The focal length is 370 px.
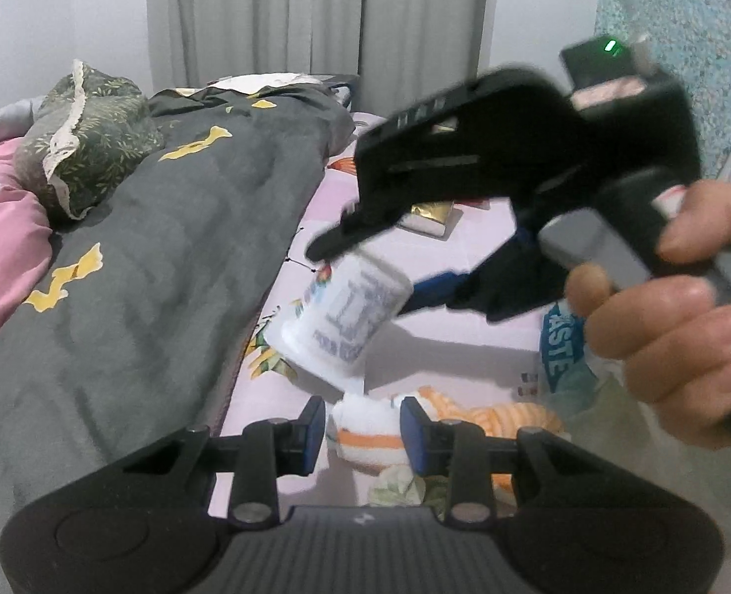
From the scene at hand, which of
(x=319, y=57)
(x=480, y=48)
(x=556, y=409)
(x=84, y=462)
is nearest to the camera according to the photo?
(x=84, y=462)

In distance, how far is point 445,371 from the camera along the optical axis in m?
0.23

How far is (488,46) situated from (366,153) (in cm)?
209.6

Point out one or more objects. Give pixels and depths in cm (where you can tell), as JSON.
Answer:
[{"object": "crinkly plastic bag", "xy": [565, 348], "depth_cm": 21.8}, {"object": "striped orange sock", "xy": [374, 434]}, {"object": "white tissue roll", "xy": [344, 318], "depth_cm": 17.9}, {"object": "bed", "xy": [289, 282], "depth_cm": 27.0}]

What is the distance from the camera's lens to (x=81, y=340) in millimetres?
156

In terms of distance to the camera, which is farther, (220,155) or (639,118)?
(220,155)

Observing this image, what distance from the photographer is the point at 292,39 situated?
1.86 meters

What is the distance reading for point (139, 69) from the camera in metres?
1.83

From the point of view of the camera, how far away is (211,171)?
285mm

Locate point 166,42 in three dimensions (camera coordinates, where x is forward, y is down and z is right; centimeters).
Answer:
(181.2, -177.7, -136.2)

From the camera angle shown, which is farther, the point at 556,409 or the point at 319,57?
the point at 319,57

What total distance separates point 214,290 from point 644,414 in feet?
0.88

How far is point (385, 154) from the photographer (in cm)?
12.8

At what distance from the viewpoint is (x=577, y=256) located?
4.61 inches

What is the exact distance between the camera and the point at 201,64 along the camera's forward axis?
2032 millimetres

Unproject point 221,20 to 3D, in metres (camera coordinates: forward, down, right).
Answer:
(1.802, -1.865, -0.951)

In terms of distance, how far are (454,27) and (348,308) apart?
2251mm

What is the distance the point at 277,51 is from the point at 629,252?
2.50 m
